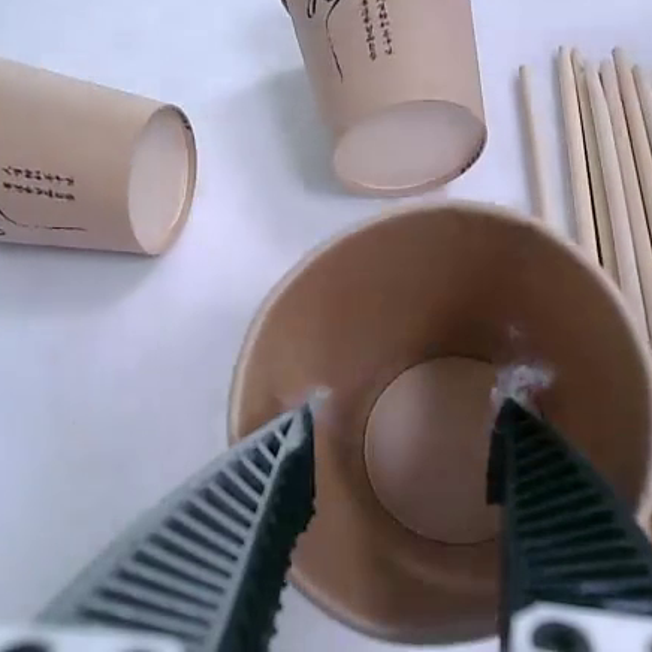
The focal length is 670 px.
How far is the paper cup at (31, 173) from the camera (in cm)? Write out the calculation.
Actual size ≈ 5.8 cm
Opposite edges: (27, 243), (38, 69)
Size in the image = sqrt((38 - 27)^2 + (243 - 69)^2) = 174 px
Depth = focal length * actual size / size in the image = 670 * 5.8 / 174 = 22.3 cm
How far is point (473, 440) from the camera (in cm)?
16.3
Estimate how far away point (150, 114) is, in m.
0.221
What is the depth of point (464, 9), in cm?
23.4
